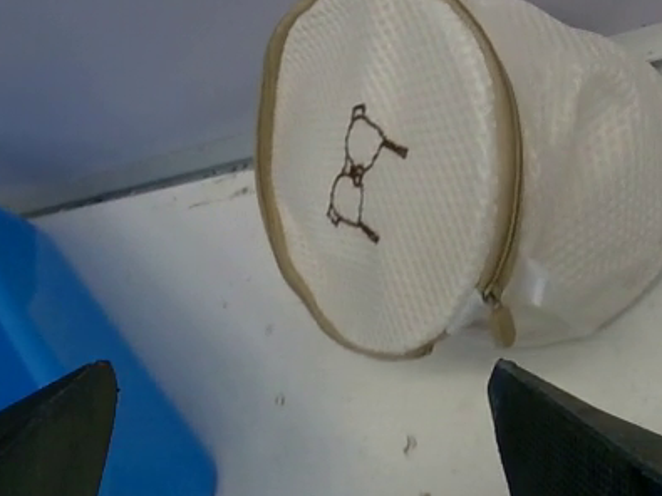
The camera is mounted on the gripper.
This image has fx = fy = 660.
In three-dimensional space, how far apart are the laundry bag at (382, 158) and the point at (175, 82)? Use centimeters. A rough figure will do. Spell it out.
twenty centimetres
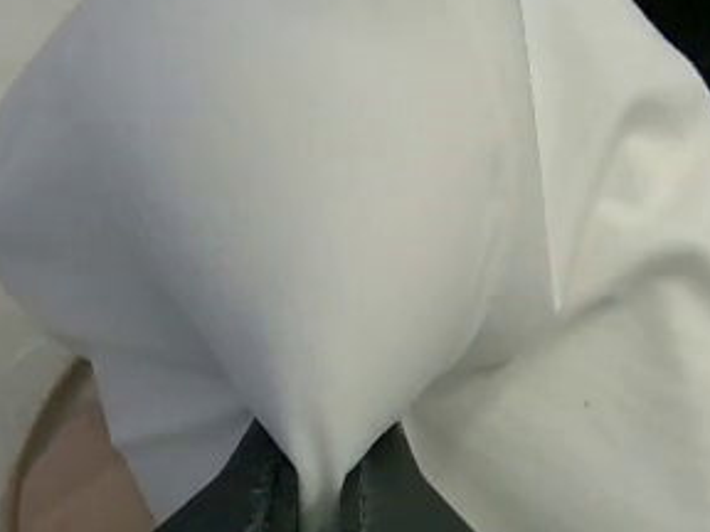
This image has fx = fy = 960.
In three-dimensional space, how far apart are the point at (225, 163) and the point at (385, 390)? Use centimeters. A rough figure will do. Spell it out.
three centimetres
